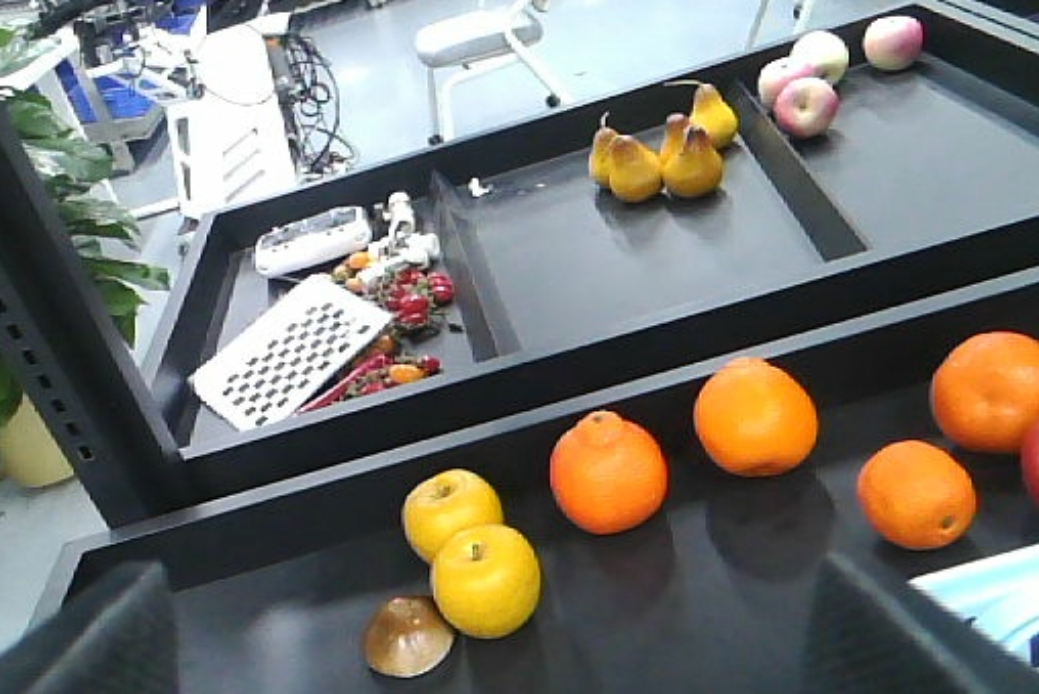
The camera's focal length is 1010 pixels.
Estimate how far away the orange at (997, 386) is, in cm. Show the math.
Actual span ≈ 9.3 cm
Endpoints: (950, 439), (1038, 342)
Span in pixels = √((1038 - 950)² + (439 - 342)²) = 131 px
Distance = focal length × actual span / span in pixels = 1010 × 9.3 / 131 = 71.7 cm
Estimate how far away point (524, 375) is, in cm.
94.8
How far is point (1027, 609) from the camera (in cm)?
49.1
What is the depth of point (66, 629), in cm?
9.9
